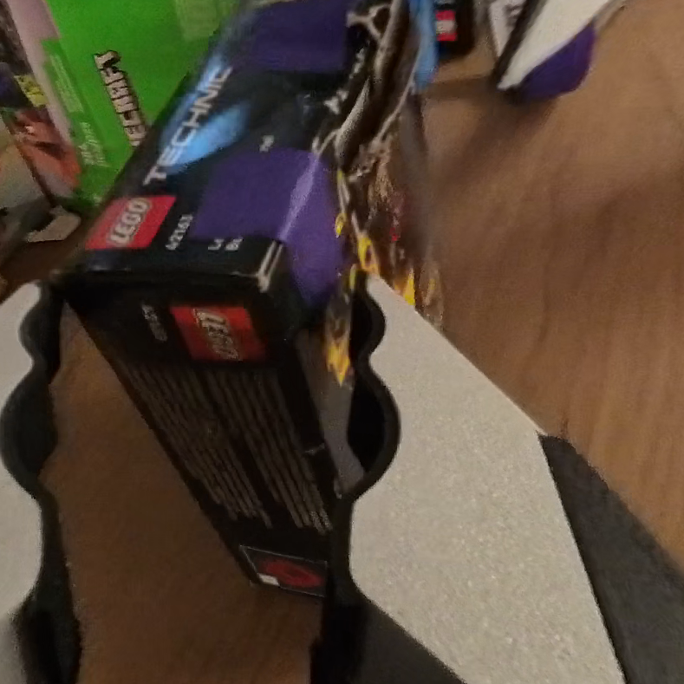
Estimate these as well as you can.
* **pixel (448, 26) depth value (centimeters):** 42.5
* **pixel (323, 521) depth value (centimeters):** 16.5
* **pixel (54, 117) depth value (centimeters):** 33.0
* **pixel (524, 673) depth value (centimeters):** 6.8
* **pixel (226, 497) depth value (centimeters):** 16.8
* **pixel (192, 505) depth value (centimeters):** 25.0
